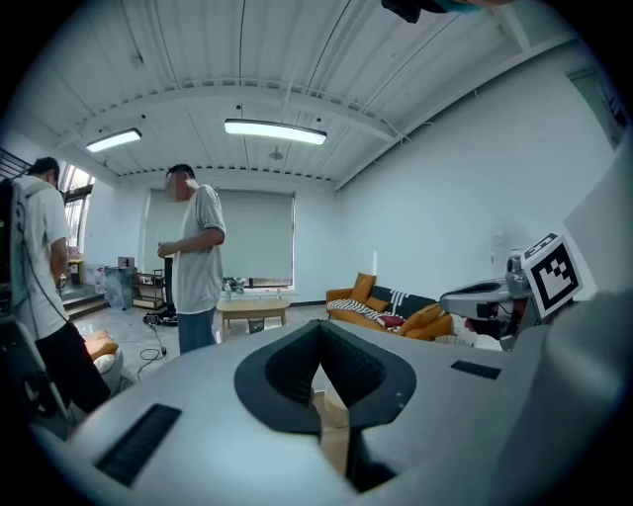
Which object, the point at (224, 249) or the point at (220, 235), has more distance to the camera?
The point at (224, 249)
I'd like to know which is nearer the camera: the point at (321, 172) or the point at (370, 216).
The point at (370, 216)
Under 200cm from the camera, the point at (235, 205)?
No
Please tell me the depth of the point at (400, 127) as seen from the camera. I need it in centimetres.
158cm
